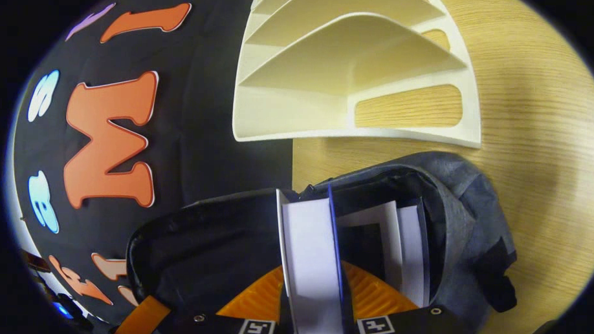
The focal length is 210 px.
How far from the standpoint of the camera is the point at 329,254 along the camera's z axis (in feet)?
0.347

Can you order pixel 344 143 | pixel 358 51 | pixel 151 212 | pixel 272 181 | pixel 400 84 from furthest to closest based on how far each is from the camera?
pixel 272 181 → pixel 151 212 → pixel 344 143 → pixel 400 84 → pixel 358 51

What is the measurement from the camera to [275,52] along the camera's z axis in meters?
0.282

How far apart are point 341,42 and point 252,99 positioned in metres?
0.168

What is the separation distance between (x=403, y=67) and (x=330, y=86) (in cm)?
11.9

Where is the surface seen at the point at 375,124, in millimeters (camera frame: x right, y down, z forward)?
(107, -68, 266)

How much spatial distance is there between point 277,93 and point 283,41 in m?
0.103

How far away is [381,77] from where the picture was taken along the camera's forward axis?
22.4 centimetres

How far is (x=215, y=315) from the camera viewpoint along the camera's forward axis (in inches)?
2.44

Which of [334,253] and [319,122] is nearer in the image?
[334,253]

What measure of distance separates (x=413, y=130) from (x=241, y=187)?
485 millimetres

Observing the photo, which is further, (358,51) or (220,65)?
(220,65)

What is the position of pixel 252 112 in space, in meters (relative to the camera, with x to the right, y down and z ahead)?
(-0.063, -0.086, 0.276)

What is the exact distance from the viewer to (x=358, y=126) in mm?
299

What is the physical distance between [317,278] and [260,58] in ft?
1.057

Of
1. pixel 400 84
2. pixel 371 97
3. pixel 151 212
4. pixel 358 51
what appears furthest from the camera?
pixel 151 212

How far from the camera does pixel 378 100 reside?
0.254m

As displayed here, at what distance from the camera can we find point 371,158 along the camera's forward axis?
277 mm

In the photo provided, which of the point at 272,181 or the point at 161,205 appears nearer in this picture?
the point at 161,205

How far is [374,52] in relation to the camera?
152 millimetres

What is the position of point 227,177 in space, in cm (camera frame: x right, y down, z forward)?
(-19.4, 3.3, 55.5)

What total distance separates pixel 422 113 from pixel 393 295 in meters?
0.198

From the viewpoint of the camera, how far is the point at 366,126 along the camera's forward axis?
284 millimetres
